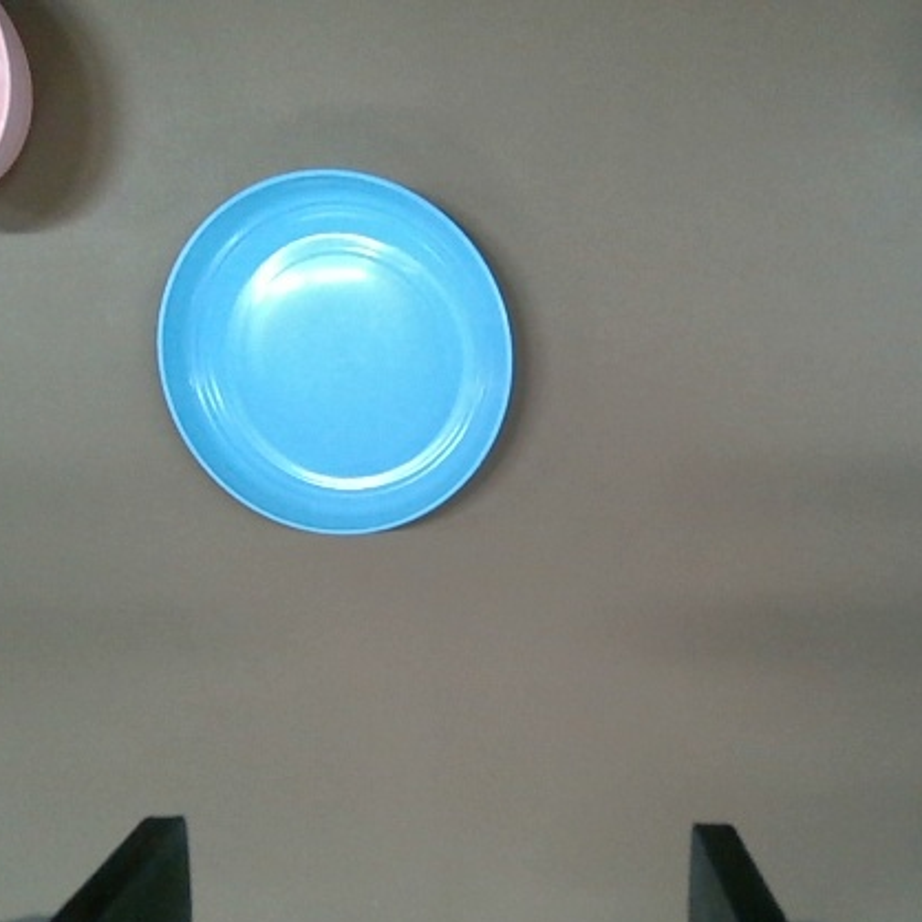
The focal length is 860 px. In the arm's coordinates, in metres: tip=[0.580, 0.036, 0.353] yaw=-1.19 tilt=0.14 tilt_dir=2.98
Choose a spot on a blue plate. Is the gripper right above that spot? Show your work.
Blue plate: at (338, 342)
Where the gripper would land: (522, 494)
Error right in the image ≈ -0.105 m
Error up in the image ≈ 0.090 m
Image right, in the arm's axes = (cos(yaw), sin(yaw)) = (cos(-1.19), sin(-1.19)) = (0.372, -0.928)
Image up, in the arm's axes = (-sin(yaw), cos(yaw)) = (0.928, 0.372)
Move = error right × image right + error up × image up = -0.105 × (0.372, -0.928) + 0.090 × (0.928, 0.372) = (0.044, 0.131) m
New position = tip + move = (0.580, 0.036) + (0.044, 0.131) = (0.624, 0.167) m
Length of the move = √(0.044² + 0.131²) = 0.138 m
Lined up (within 0.02 m)? 0.138 ≥ 0.02, so no
